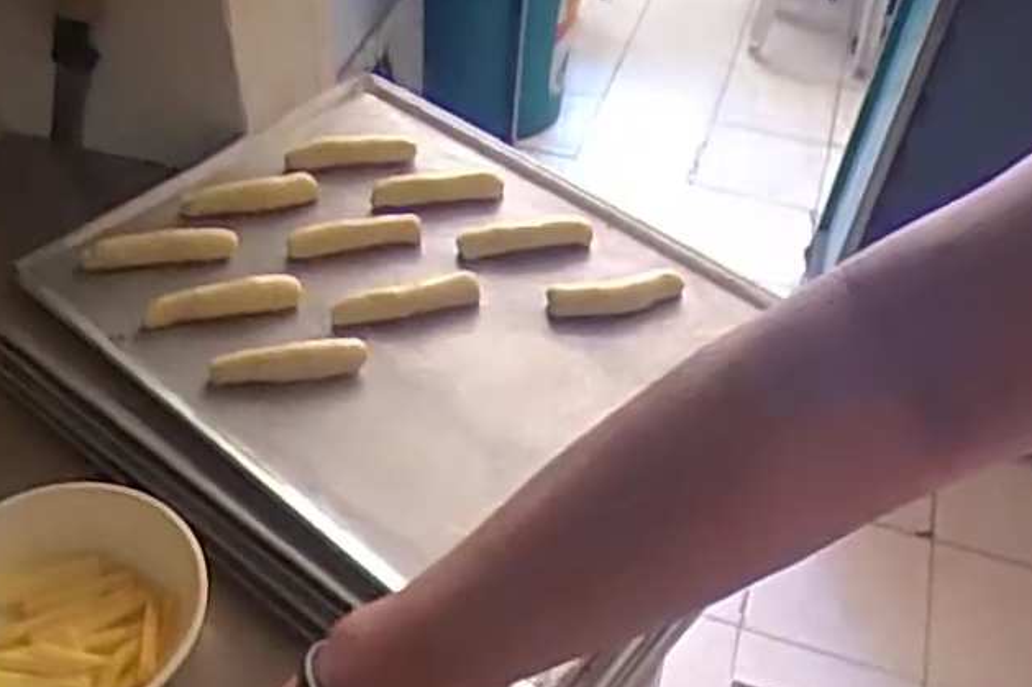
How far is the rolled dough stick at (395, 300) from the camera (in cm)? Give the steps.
Edges: (330, 315), (478, 287)
True span ≈ 9.5 cm
Span in the image = √((478 - 330)² + (315 - 287)²) = 151 px
Focal length ≈ 1060 px
Distance from the camera = focal length · true span / span in the image = 1060 · 9.5 / 151 = 66.7 cm
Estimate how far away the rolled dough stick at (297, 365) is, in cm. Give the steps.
Edges: (208, 373), (367, 354)
True span ≈ 9.6 cm
Span in the image = √((367 - 208)² + (373 - 354)²) = 160 px
Distance from the camera = focal length · true span / span in the image = 1060 · 9.6 / 160 = 63.6 cm
